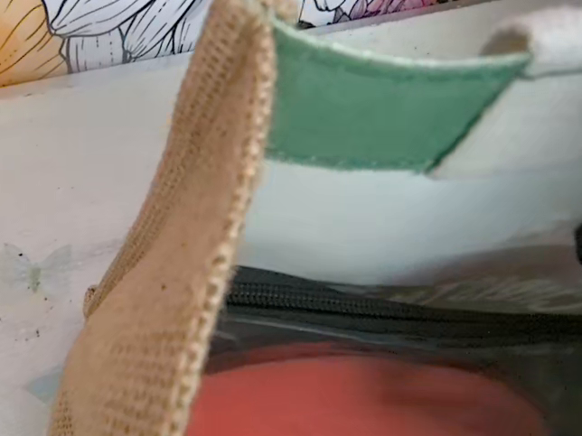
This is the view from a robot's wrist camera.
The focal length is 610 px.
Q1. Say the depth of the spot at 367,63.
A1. 112 mm

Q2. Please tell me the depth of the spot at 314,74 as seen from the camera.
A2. 107 mm

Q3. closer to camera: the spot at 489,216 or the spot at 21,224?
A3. the spot at 489,216

